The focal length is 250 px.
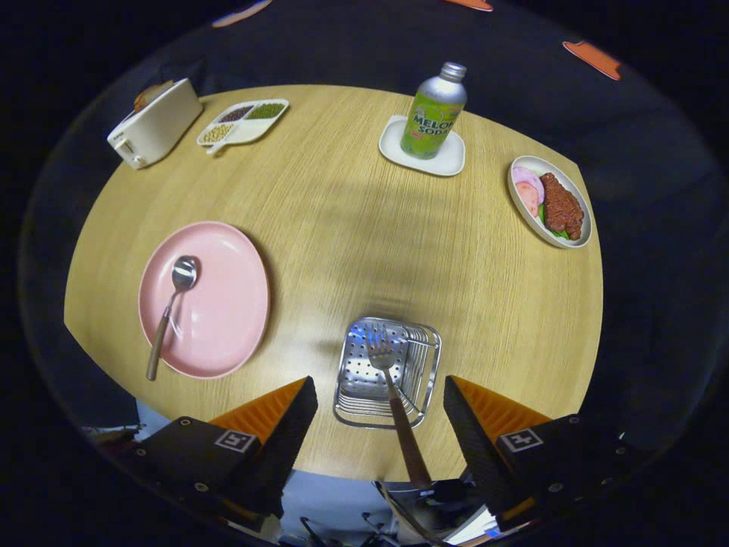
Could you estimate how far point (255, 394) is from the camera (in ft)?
0.776

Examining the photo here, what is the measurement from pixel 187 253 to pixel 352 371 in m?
0.269

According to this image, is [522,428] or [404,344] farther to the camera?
[404,344]

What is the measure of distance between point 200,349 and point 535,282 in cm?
45.9

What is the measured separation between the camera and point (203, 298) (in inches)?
10.24

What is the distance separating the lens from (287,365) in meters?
0.251

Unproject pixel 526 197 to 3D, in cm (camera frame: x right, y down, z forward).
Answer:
(25.1, -14.2, 31.5)

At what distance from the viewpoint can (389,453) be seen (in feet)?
0.738

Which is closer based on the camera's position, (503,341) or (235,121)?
(503,341)

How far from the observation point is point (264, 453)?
6.3 cm

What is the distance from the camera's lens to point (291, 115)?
347 millimetres

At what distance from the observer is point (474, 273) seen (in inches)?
11.60

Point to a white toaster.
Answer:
(153, 124)

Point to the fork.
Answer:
[400, 422]

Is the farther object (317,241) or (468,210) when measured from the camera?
(468,210)

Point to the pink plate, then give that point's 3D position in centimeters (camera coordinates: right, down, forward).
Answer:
(224,304), at (-16.7, 4.0, 26.0)

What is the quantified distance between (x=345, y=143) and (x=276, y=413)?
38.5 centimetres

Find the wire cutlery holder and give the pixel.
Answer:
(358, 376)

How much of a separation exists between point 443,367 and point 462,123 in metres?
0.484

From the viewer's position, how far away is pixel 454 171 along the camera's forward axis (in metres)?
0.323

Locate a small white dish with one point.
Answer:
(443, 161)

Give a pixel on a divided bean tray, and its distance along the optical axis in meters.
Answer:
(241, 122), 0.319 meters

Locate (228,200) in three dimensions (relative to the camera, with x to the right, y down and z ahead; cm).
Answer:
(-19.2, -11.9, 29.9)
